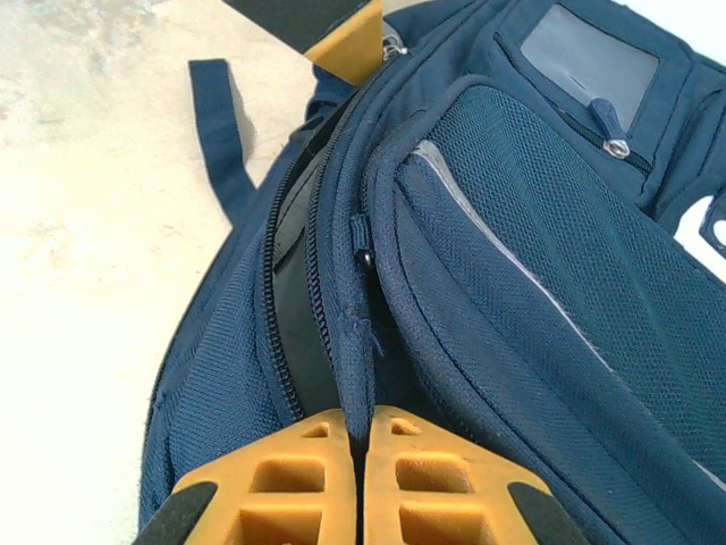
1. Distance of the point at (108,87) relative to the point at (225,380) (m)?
0.259 m.
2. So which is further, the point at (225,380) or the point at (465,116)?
The point at (465,116).
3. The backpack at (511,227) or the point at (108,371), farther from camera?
The point at (108,371).
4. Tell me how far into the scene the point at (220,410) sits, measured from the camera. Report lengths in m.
0.113 m.
